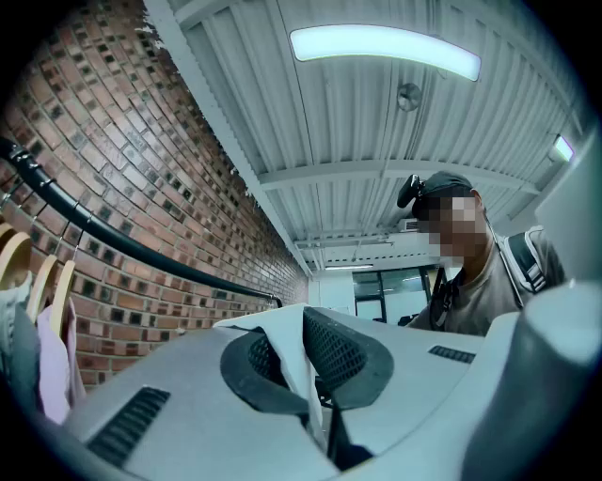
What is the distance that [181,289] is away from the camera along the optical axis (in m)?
0.541

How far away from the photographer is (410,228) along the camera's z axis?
6.227 ft

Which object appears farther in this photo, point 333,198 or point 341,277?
point 341,277

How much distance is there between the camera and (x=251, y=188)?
128.7 centimetres

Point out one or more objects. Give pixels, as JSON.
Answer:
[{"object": "pinched cloth", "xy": [298, 362]}, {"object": "rail", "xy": [141, 248]}]

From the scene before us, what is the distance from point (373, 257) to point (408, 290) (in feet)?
5.069

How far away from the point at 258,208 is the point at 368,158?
1314 mm

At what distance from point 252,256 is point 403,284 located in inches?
179.15

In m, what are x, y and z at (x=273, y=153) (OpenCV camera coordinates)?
(-0.281, -0.916, 1.383)

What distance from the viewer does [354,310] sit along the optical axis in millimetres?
3516

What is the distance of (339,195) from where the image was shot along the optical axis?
1892 mm

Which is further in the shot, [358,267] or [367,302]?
[367,302]

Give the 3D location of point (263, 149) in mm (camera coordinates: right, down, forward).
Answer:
(-374, -938, 1335)

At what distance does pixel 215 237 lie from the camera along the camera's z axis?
0.815 meters

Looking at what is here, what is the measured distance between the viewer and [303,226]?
260.6 cm

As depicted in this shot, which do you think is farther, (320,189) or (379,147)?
(320,189)

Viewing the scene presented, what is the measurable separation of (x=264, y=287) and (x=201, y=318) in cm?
81.8

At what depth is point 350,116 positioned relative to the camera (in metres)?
1.003
